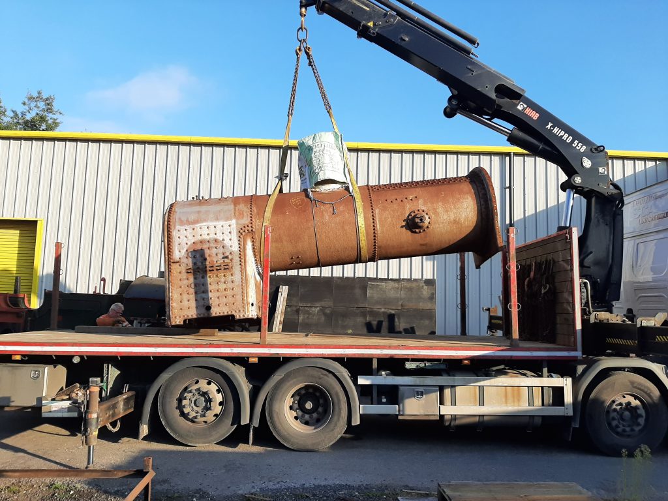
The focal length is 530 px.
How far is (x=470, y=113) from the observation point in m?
7.80

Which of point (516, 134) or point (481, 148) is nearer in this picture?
point (516, 134)

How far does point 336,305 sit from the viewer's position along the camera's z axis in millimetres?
9859

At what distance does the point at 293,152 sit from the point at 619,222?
9.26 meters

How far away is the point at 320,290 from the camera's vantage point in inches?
391

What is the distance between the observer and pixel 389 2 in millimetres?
7512

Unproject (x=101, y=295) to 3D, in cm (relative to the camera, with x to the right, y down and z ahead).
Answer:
(-445, 86, 1013)

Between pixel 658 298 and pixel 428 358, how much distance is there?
3809 mm

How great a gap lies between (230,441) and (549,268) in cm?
481

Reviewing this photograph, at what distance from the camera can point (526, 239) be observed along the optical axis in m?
14.0

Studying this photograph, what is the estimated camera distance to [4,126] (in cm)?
2994

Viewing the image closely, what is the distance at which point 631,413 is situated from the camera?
6.45 meters

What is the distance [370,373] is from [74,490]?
3482 millimetres

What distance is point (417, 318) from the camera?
981cm

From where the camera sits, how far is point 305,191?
705 cm

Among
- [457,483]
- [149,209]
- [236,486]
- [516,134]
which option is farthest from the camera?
[149,209]

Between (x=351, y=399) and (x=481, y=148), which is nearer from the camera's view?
(x=351, y=399)

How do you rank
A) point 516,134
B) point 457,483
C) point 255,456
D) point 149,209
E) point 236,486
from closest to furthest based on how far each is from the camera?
point 457,483
point 236,486
point 255,456
point 516,134
point 149,209

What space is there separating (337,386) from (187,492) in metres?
2.11

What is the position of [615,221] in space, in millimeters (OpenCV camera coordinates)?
(4047, -417, 7605)

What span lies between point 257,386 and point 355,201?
267 cm

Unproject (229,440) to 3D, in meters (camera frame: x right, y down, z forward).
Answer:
(-1.37, 2.48, 6.91)

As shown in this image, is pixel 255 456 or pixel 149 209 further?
pixel 149 209
